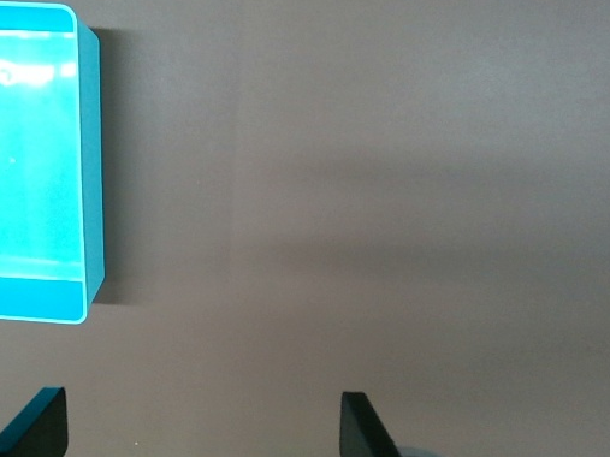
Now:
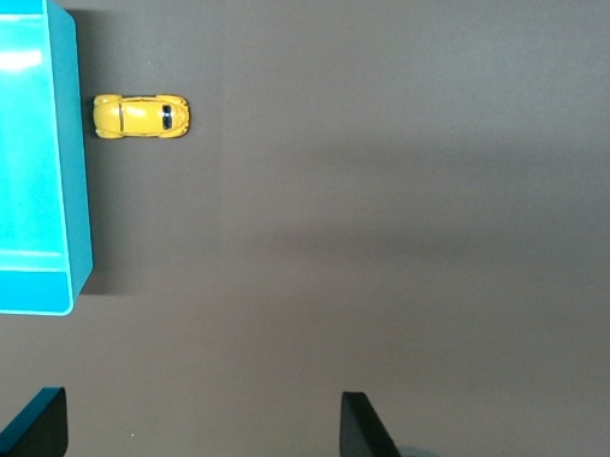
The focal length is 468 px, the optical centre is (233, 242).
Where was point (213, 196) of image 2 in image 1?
[224, 209]
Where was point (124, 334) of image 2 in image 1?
[133, 342]
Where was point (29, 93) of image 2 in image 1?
[49, 106]
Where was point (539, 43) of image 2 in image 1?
[538, 70]
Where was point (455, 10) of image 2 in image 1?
[458, 36]
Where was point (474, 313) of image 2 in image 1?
[475, 327]
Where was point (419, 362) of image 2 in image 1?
[421, 375]
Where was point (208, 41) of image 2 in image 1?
[223, 60]
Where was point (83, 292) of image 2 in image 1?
[95, 301]
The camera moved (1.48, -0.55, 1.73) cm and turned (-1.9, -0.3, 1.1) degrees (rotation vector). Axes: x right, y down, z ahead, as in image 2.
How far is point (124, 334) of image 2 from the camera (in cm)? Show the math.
Match in image 1: (133, 342)
Lens distortion: small
Without the rotation = (133, 342) rotated by (1.9, 0.3, -1.1) degrees = (138, 328)
Parallax in x = 138 - 124 = 14 px
Pixels from centre = 138 - 233 = -95 px
Depth = (focal length * move right - pixels from centre * move ahead) / parallax = (468 * 1.48 - (-95) * 1.73) / 14 = (692.64 - (-164.35)) / 14 = 856.99 / 14 = 61.2 cm
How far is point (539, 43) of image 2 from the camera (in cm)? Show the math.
Match in image 1: (538, 70)
Lens distortion: small
Without the rotation = (538, 70) rotated by (1.9, 0.3, -1.1) degrees = (542, 46)
Parallax in x = 542 - 539 = 3 px, too small to triangulate
Depth ≈ 50.4 cm
